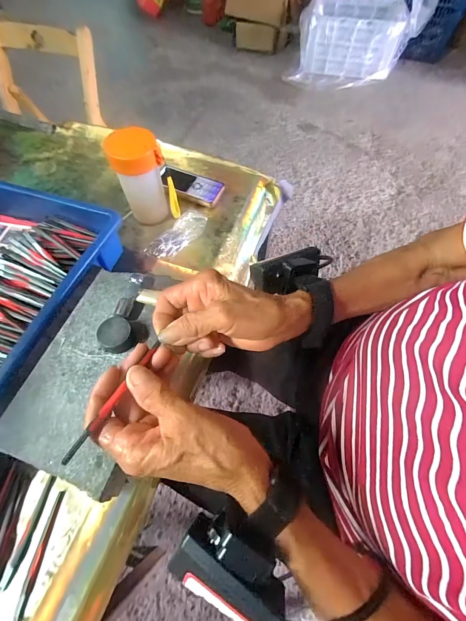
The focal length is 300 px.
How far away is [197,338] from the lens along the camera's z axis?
0.809 feet

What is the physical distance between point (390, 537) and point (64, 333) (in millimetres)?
370

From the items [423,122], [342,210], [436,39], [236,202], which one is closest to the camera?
[236,202]

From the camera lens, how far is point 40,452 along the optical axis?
0.969ft

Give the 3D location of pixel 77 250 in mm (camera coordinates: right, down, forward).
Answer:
(-221, -85, 427)

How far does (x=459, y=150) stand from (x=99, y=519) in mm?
1945

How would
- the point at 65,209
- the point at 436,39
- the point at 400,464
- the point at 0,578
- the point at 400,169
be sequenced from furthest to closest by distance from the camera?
the point at 436,39 > the point at 400,169 > the point at 65,209 > the point at 0,578 > the point at 400,464

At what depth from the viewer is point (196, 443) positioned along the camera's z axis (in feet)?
0.607

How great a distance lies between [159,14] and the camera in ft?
6.883

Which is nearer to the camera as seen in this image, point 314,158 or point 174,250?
point 174,250

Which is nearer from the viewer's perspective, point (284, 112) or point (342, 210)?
point (342, 210)

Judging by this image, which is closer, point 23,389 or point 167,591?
point 23,389

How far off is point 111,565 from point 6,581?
93mm

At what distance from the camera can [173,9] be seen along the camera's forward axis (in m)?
2.057

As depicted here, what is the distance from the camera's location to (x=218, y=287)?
0.795 ft

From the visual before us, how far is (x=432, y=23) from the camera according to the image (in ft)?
5.512

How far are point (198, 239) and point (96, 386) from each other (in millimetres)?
339

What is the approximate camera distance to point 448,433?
0.193 meters

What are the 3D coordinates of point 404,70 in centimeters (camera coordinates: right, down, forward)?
(100.5, -140.7, 176.0)

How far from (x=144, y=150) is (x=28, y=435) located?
36.5 cm

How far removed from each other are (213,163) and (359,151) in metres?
1.210

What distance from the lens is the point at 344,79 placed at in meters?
1.749

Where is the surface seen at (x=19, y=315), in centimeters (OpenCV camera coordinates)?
(-26.5, 0.6, 37.2)
